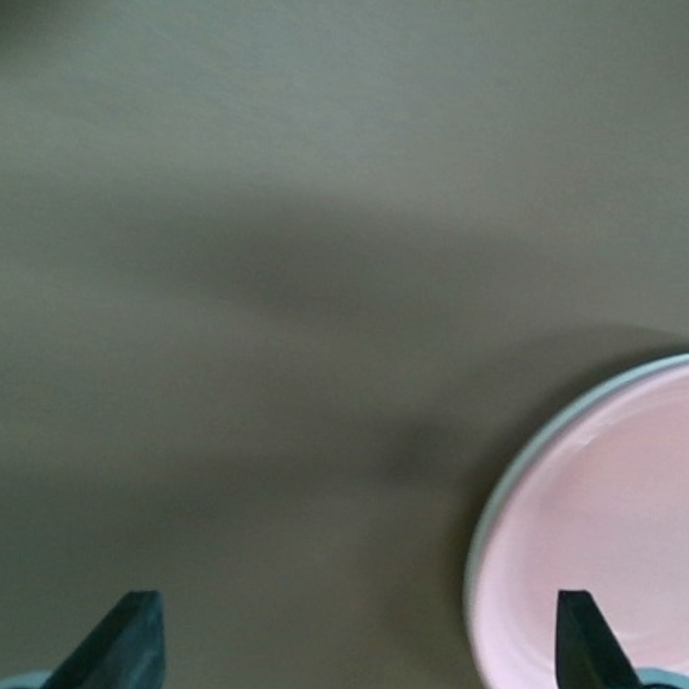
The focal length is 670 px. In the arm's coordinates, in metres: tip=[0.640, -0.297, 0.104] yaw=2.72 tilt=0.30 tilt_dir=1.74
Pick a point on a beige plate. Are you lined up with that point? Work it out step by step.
Beige plate: pixel (508, 476)
Going straight down, the gripper lands at: (329, 419)
Offset right in the picture ≈ 0.070 m
Offset up in the picture ≈ -0.024 m
Picture right, in the arm's axes = (cos(yaw), sin(yaw)) = (cos(2.72), sin(2.72)) = (-0.912, 0.409)
Picture up, in the arm's axes = (-sin(yaw), cos(yaw)) = (-0.409, -0.912)
Move = offset right · picture right + offset up · picture up = 0.070 · (-0.912, 0.409) + (-0.024) · (-0.409, -0.912) = (-0.054, 0.051) m
Target = tip + move = (0.640, -0.297) + (-0.054, 0.051) = (0.586, -0.246) m
Distance to move = √((-0.054)² + 0.051²) = 0.074 m
Lined up (within 0.02 m)? 0.074 ≥ 0.02, so no
